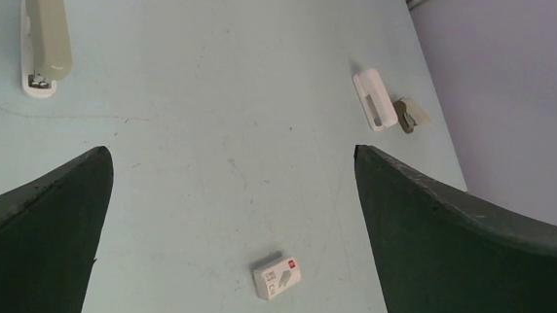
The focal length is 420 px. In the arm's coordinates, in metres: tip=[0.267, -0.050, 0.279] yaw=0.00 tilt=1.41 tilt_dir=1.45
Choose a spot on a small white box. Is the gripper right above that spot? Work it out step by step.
Small white box: at (278, 275)
Going straight down, the gripper lands at: (41, 249)
Gap right in the image ≈ 0.247 m
Gap up in the image ≈ -0.009 m
Image right, in the arm's axes = (cos(yaw), sin(yaw)) = (cos(0.00), sin(0.00)) = (1.000, 0.000)
Image up, in the arm's axes = (-sin(yaw), cos(yaw)) = (0.000, 1.000)
Move = gap right · image right + gap up · image up = 0.247 · (1.000, 0.000) + (-0.009) · (0.000, 1.000) = (0.247, -0.009) m
New position = tip + move = (0.267, -0.050) + (0.247, -0.009) = (0.514, -0.059) m
Distance to move = √(0.247² + (-0.009)²) = 0.247 m
Lined up (within 0.02 m)? 0.247 ≥ 0.02, so no
